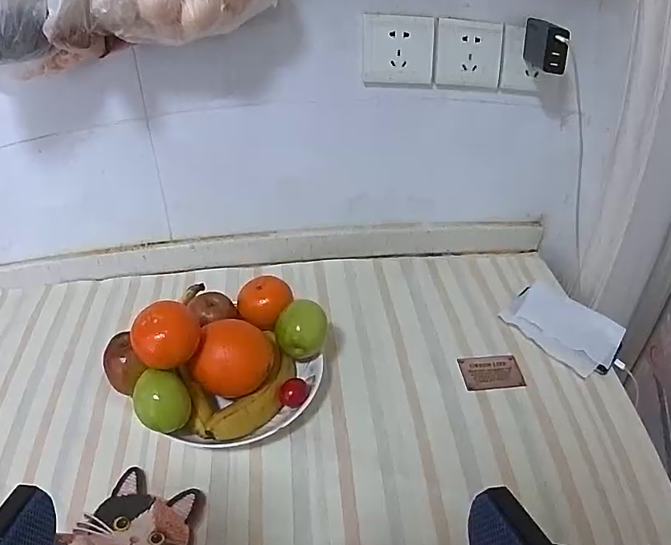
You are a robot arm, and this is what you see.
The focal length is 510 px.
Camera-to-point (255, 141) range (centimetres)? 62.6 cm
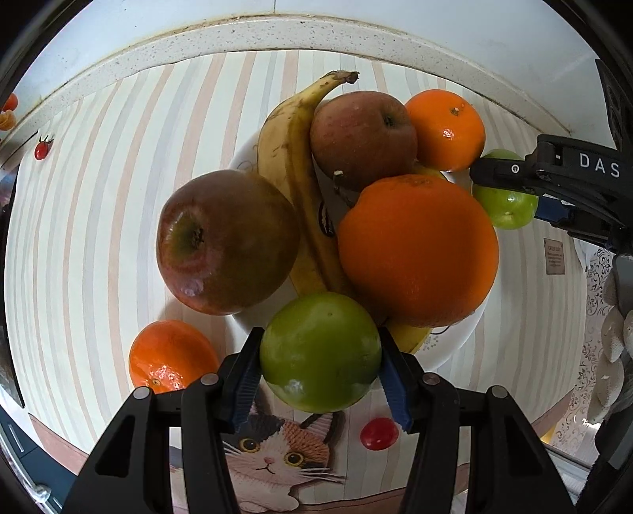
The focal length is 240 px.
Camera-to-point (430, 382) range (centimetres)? 7.1 cm
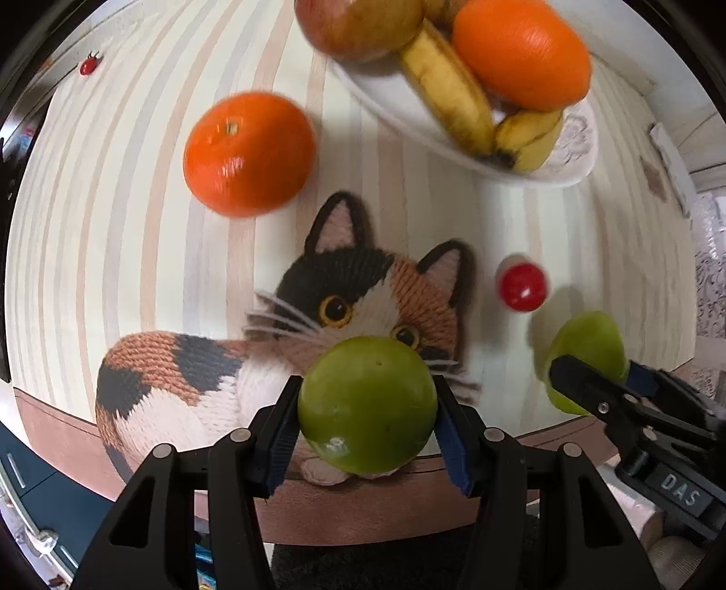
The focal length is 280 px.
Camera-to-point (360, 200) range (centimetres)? 13.5 cm
